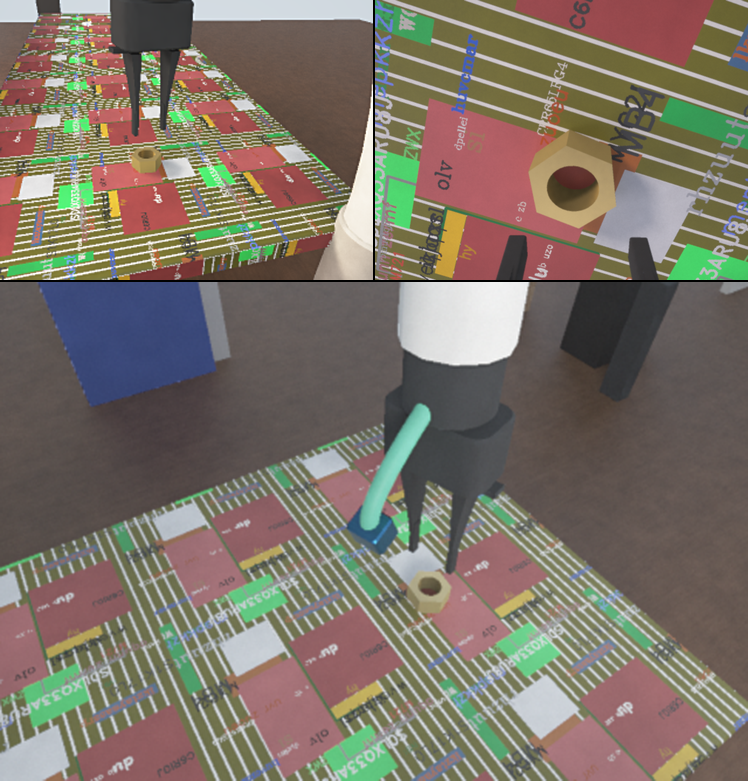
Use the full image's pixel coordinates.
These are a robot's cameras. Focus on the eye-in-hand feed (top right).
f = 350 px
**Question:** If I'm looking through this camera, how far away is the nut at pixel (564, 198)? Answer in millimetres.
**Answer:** 175 millimetres

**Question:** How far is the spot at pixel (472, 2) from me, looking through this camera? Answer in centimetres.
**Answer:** 15 centimetres

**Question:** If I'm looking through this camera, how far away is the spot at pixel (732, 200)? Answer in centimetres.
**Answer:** 18 centimetres

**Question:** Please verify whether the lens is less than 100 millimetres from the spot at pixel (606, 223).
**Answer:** no

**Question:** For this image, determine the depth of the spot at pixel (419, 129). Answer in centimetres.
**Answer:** 18 centimetres

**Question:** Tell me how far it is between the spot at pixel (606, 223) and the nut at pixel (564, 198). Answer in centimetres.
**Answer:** 3 centimetres

